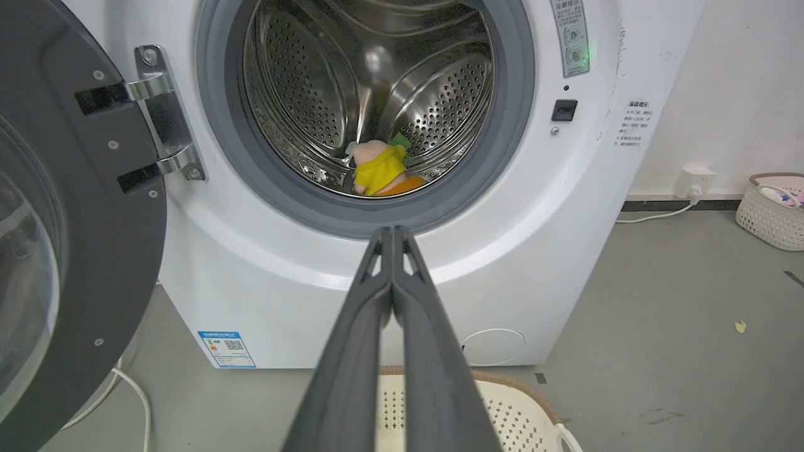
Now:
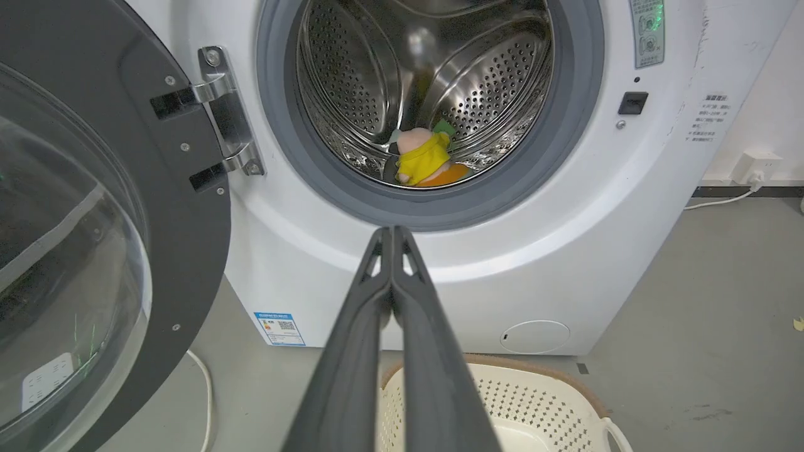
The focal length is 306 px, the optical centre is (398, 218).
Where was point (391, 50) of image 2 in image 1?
[347, 66]
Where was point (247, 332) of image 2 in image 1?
[192, 354]
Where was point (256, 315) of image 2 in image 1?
[200, 334]
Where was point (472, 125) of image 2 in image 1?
[430, 141]
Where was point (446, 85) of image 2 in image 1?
[403, 101]
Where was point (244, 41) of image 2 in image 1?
[183, 40]
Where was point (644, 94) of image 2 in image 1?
[574, 101]
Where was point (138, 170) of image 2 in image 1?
[58, 167]
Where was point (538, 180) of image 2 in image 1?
[483, 185]
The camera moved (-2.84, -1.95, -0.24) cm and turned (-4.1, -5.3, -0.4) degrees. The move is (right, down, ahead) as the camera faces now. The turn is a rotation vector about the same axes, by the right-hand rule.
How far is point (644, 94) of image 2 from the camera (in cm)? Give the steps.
Same point in image 1: (574, 101)
Lens distortion: too large to triangulate
Depth by eye ≈ 28.7 cm
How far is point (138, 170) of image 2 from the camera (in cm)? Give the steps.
Same point in image 1: (58, 167)
Lens distortion: too large to triangulate
Depth by eye ≈ 25.4 cm
